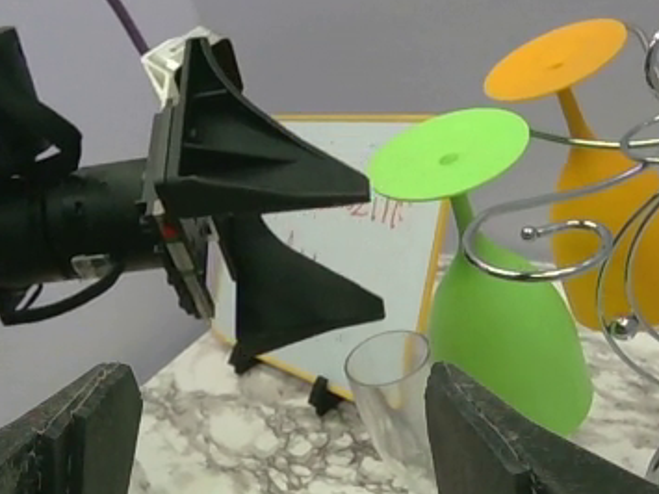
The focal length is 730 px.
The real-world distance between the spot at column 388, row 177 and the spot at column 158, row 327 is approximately 71.3 cm.
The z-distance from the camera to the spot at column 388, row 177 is 33.4 cm.
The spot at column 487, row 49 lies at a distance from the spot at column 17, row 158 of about 54.6 cm.
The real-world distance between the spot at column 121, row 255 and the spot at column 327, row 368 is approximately 42.4 cm.
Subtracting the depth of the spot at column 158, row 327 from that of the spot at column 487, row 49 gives -22.2 cm.
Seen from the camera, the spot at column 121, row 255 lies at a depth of 35.0 cm.
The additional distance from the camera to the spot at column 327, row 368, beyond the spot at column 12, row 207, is 40.2 cm.
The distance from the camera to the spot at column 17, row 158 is 33.9 cm.
